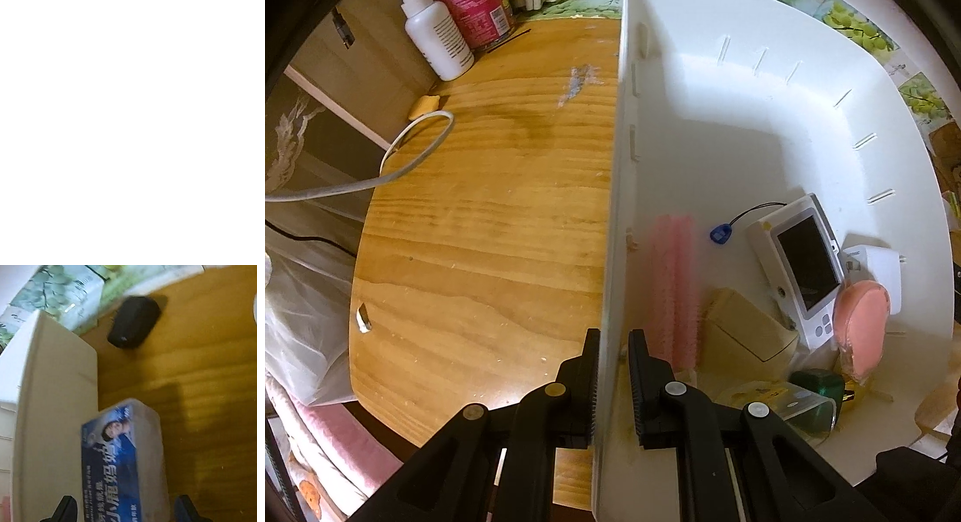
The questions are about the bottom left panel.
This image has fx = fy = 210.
Between the black case located at column 135, row 321 and the blue label located at column 123, row 467, the object deeper in the scene is the black case.
The black case located at column 135, row 321 and the blue label located at column 123, row 467 are 13.6 centimeters apart.
distance from the spot at pixel column 188, row 282 to the spot at pixel column 206, row 500 is roughly 21.3 centimeters
Of the spot at pixel column 100, row 380 and the spot at pixel column 32, row 437, the one sitting further away is the spot at pixel column 100, row 380.
Of the pair the spot at pixel column 188, row 282 and the spot at pixel column 151, row 491, the one farther out is the spot at pixel column 188, row 282.
The distance between the lens and the spot at pixel column 202, row 445 is 13.2 centimeters.
From the viewpoint of this photo, the spot at pixel column 150, row 489 is 11.8 centimeters away.
The spot at pixel column 206, row 500 has a depth from the camera of 11.5 centimeters.
